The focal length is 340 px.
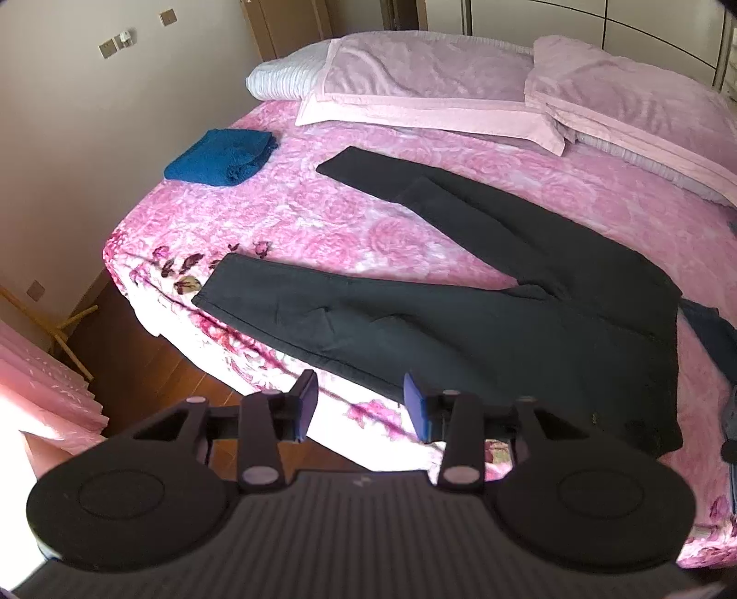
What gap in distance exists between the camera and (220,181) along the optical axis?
0.783 m

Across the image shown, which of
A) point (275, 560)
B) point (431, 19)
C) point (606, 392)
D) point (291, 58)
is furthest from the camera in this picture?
point (431, 19)

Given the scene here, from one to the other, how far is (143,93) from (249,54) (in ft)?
2.610

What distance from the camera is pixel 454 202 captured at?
65.6cm

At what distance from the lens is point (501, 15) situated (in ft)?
4.751

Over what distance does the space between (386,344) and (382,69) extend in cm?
77.2

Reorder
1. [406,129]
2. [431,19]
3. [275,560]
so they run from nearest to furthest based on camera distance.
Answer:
[275,560] → [406,129] → [431,19]

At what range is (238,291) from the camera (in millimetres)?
601

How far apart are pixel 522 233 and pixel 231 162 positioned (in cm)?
69.2

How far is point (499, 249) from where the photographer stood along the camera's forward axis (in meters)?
0.574

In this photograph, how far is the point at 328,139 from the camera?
2.907ft

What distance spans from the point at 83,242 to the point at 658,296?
211.2cm

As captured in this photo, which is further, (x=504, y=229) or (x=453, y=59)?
(x=453, y=59)

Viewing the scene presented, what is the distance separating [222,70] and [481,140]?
1683mm

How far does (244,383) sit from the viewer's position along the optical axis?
2.276ft

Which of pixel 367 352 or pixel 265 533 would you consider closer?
pixel 265 533

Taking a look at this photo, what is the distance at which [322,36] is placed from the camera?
6.754 ft

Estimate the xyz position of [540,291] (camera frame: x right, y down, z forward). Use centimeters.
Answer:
(27.3, -0.7, 48.6)

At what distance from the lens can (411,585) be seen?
35 millimetres

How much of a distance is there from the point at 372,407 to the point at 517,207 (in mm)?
485

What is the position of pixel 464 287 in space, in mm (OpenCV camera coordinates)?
(156, -13, 524)

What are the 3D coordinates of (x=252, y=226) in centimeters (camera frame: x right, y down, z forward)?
(-24.0, -14.9, 70.8)
